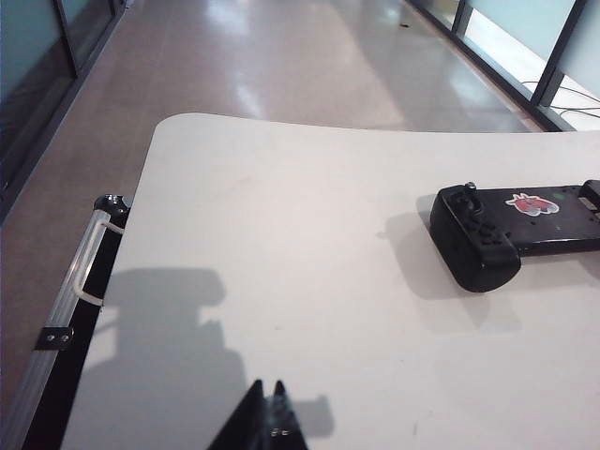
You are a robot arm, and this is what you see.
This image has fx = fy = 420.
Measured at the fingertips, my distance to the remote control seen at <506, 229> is 0.35 m.
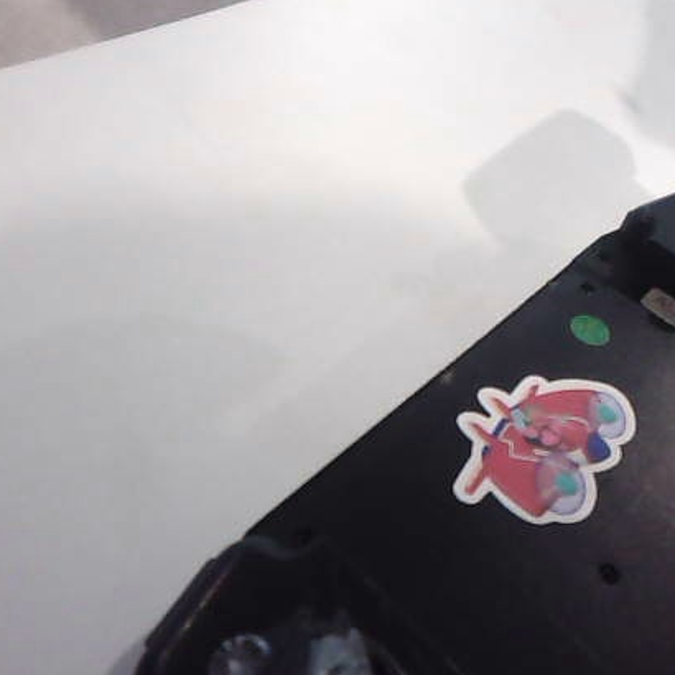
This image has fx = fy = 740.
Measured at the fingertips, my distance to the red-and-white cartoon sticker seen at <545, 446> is 0.08 m.
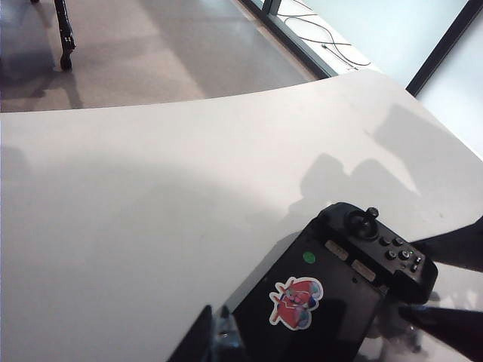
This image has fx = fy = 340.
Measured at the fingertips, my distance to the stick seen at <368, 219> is 0.24 m.
